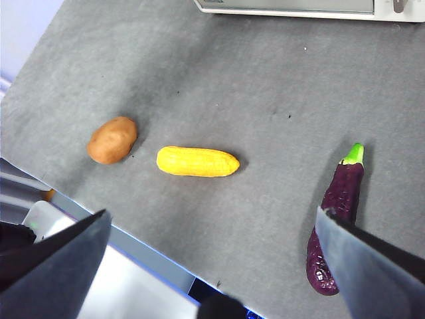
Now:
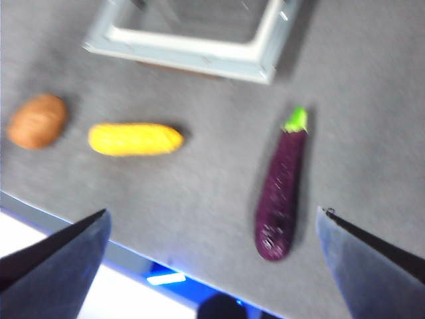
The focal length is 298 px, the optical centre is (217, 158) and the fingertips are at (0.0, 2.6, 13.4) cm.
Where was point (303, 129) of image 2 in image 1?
[360, 164]
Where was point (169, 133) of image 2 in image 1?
[228, 159]
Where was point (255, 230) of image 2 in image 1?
[306, 261]
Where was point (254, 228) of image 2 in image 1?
[306, 259]
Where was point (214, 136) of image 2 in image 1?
[270, 165]
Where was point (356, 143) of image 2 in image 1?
[415, 184]
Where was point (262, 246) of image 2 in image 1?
[314, 278]
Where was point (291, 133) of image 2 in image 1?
[348, 167]
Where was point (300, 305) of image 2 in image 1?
out of view
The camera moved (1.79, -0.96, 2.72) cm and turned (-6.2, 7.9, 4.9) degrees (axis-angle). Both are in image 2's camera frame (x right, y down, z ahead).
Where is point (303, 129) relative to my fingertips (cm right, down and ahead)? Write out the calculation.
Match in image 1: (360, 164)
Lens distortion: small
Corrected for the turn = (360, 164) rotated by (6.2, -7.9, -4.9) degrees = (312, 122)
Parallax in x = 312 - 303 = 9 px, too small to triangulate
Depth: about 33.3 cm
Right of the camera = (x - centre x) * depth / focal length = (303 - 217) * 33.3 / 298 = 9.6 cm
Down from the camera = (y - centre y) * depth / focal length = (129 - 158) * 33.3 / 298 = -3.2 cm
Offset = (right, down, depth) - fingertips = (9.6, -3.2, 33.3) - (0.0, 2.6, 13.4) = (9.6, -5.8, 19.9) cm
Between the fingers? no
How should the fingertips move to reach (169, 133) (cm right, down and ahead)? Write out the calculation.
Match in image 1: (228, 159)
Lens distortion: small
Corrected for the turn = (228, 159) rotated by (6.2, -7.9, -4.9) degrees = (185, 127)
Parallax in x = 185 - 169 = 16 px
Pixels from centre = 185 - 217 = -32 px
Depth = (focal length * move right - pixels from centre * move ahead) / parallax = (298 * 1.79 - (-32) * 2.72) / 16 = (533.42 - (-87.04)) / 16 = 620.46 / 16 = 38.8 cm
Right of the camera = (x - centre x) * depth / focal length = (169 - 217) * 38.8 / 298 = -6.2 cm
Down from the camera = (y - centre y) * depth / focal length = (133 - 158) * 38.8 / 298 = -3.3 cm
Offset = (right, down, depth) - fingertips = (-6.2, -3.3, 38.8) - (0.0, 2.6, 13.4) = (-6.2, -5.9, 25.4) cm
Between the fingers? no
